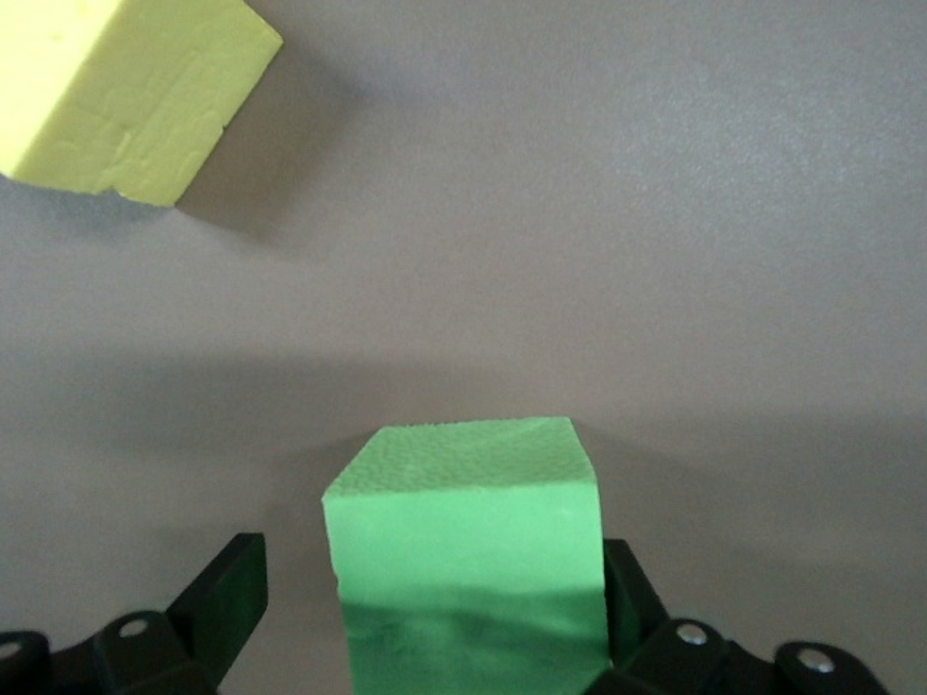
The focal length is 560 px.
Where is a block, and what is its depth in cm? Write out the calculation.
Pixel: (465, 524)
Edges: (335, 569), (602, 553)
Span in pixels = √((602 − 335)² + (569 − 553)²) = 267 px
Real span ≈ 5.6 cm
Distance from the camera = focal length × real span ÷ span in pixels = 560 × 5.6 ÷ 267 = 11.7 cm
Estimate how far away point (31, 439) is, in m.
0.190
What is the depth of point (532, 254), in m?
0.169
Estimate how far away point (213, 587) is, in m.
0.120
